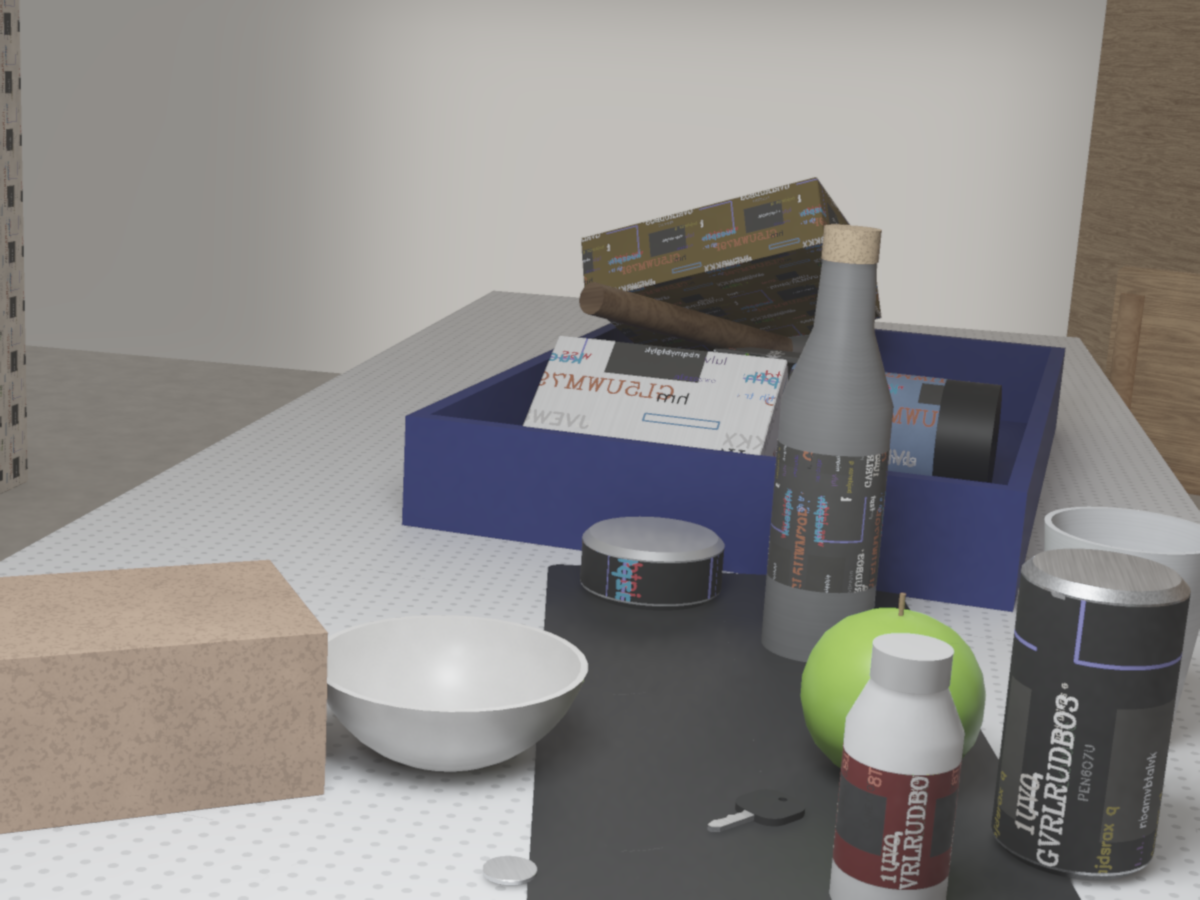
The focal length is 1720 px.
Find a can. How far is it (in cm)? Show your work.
Position in the image: (651, 563)
Edge pixels: (581, 559), (722, 567)
Size in pixels = sqrt((722 - 581)^2 + (567 - 559)^2) = 141 px
Actual size ≈ 8.3 cm
Depth = focal length * actual size / size in pixels = 1720 * 8.3 / 141 = 101.2 cm
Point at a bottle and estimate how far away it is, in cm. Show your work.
Position in the image: (899, 776)
Edge pixels: (842, 763), (959, 775)
Size in pixels = sqrt((959 - 842)^2 + (775 - 763)^2) = 118 px
Actual size ≈ 4.3 cm
Depth = focal length * actual size / size in pixels = 1720 * 4.3 / 118 = 62.7 cm
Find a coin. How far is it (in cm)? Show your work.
Position in the image: (509, 870)
Edge pixels: (482, 870), (536, 870)
Size in pixels = 536 - 482 = 54 px
Actual size ≈ 2.1 cm
Depth = focal length * actual size / size in pixels = 1720 * 2.1 / 54 = 66.9 cm
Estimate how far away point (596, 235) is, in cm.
140.2
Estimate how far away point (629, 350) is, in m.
1.205
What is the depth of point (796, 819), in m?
0.729
